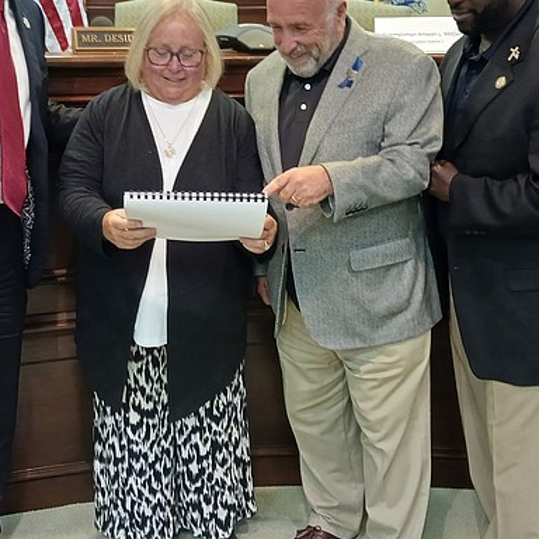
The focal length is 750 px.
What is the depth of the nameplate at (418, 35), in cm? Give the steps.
Endpoints: (374, 32), (461, 34)
True size ~ 22.7 cm
Size in the image = sqrt((461 - 374)**2 + (34 - 32)**2) = 87 px
Depth = focal length * true size / size in the image = 750 * 22.7 / 87 = 195.7 cm
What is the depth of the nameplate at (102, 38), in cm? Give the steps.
Endpoints: (71, 40), (132, 39)
True size ~ 16.4 cm
Size in the image = sqrt((132 - 71)**2 + (40 - 39)**2) = 61 px
Depth = focal length * true size / size in the image = 750 * 16.4 / 61 = 201.6 cm
